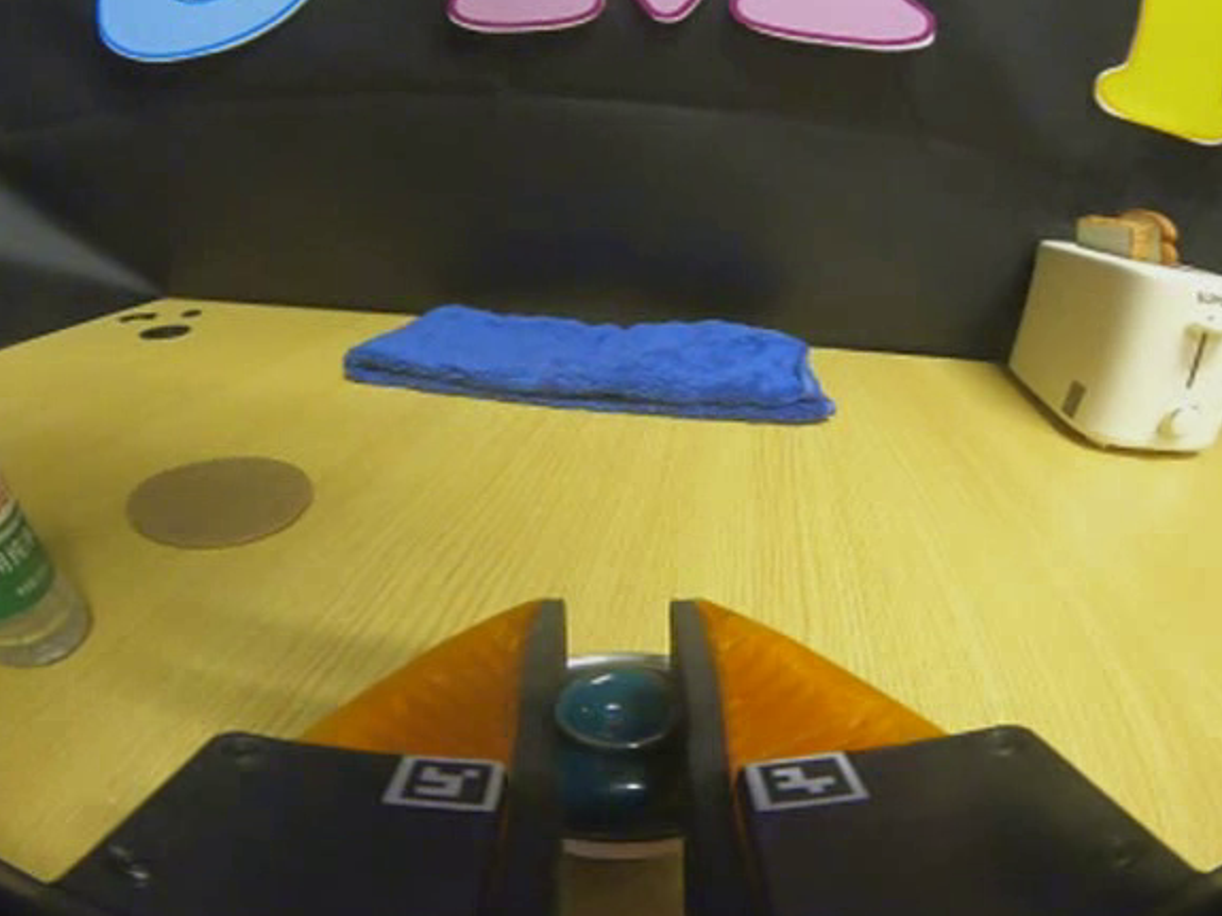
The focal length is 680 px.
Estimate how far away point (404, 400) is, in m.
0.47
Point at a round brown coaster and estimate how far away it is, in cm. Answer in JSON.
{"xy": [222, 504], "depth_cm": 30.3}
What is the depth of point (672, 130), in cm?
53.1
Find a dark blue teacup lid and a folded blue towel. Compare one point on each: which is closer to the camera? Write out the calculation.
Dark blue teacup lid: pixel (615, 738), depth ~ 9.5 cm
Folded blue towel: pixel (591, 362), depth ~ 51.6 cm
Depths: 9.5 < 51.6
Answer: dark blue teacup lid
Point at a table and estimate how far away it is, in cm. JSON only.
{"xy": [1059, 583], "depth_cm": 25.6}
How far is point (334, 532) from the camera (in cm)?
29.4
